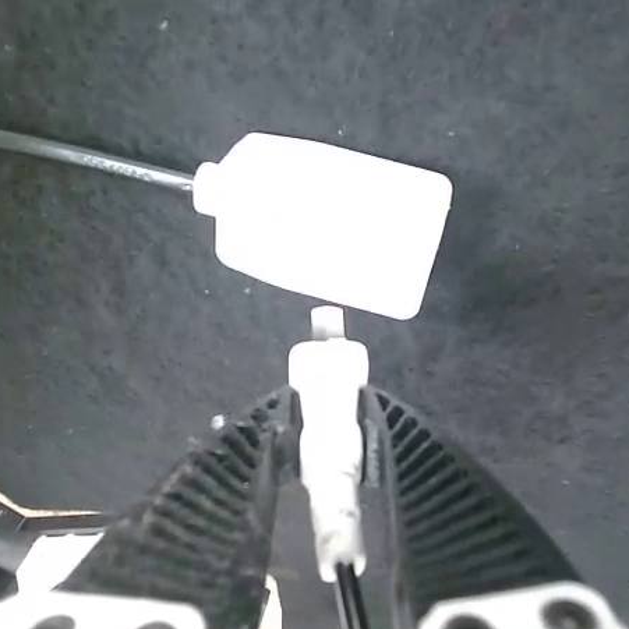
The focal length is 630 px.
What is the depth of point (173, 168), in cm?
15.1
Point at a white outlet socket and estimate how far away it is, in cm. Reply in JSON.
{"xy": [327, 225], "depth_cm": 13.6}
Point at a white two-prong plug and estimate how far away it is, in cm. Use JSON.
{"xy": [327, 366], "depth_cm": 13.2}
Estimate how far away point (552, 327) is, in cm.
16.2
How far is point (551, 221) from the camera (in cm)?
14.5
